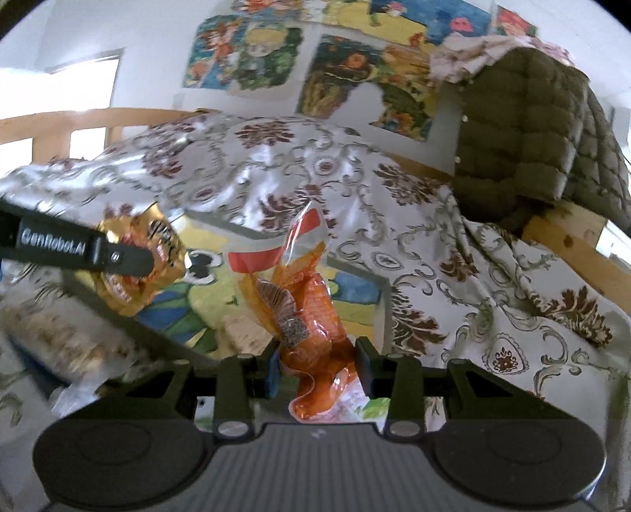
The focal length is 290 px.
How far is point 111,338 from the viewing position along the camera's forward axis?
0.700 feet

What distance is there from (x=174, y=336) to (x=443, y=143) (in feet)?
3.835

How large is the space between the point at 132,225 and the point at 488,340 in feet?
1.348

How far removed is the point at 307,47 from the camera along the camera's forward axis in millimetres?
923

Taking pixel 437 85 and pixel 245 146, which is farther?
pixel 437 85

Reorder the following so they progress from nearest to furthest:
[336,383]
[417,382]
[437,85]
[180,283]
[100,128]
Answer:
1. [417,382]
2. [336,383]
3. [180,283]
4. [100,128]
5. [437,85]

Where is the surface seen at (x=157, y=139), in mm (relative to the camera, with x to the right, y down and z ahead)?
(-434, -360, 638)

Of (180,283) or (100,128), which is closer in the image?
(180,283)

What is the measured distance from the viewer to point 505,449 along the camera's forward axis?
0.042 m

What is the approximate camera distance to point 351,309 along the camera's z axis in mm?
381

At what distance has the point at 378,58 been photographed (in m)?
0.912

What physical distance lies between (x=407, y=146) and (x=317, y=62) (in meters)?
0.504

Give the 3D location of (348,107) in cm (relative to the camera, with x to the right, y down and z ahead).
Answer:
(11.5, -65.6, 102.0)

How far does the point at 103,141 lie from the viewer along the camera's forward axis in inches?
23.18

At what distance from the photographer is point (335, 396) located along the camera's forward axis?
0.416 feet

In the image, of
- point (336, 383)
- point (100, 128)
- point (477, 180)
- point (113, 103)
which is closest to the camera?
point (336, 383)

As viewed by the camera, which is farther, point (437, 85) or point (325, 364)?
point (437, 85)

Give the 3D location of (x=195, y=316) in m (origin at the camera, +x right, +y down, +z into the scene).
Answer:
(-0.130, 0.045, 0.286)

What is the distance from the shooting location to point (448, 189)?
83.0cm

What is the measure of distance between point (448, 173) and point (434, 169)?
0.218ft

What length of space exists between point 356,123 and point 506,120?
603mm

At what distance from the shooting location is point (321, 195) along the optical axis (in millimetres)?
630

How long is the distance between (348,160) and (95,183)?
1.904 feet
